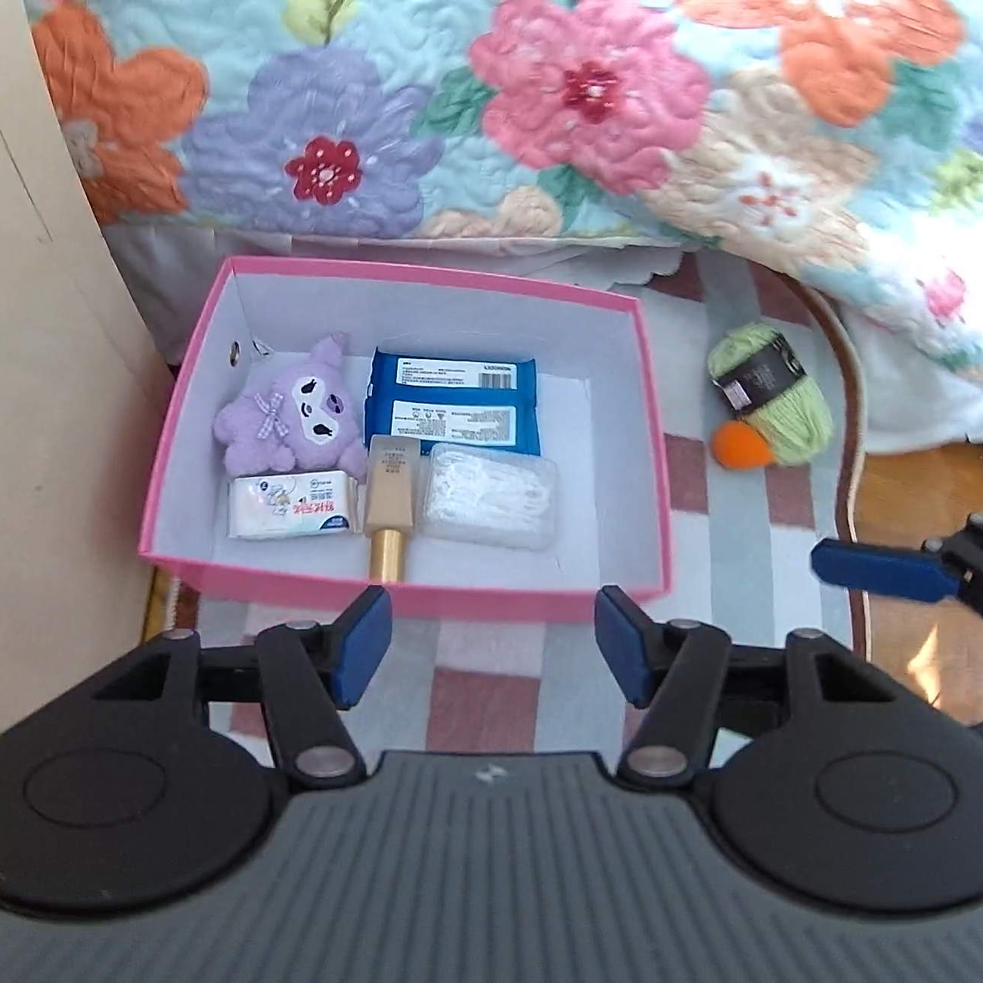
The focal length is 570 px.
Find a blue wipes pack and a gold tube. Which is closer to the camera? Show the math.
Blue wipes pack: pixel (454, 400), depth ≈ 40.2 cm
Gold tube: pixel (390, 507), depth ≈ 34.6 cm
Compare the depths: 34.6 < 40.2
Closer: gold tube
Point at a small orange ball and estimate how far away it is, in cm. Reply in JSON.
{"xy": [742, 447], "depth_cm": 41.6}
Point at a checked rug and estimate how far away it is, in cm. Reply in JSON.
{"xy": [481, 703], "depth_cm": 33.6}
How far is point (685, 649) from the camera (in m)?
0.088
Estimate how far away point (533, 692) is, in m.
0.344
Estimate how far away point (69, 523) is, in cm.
22.6
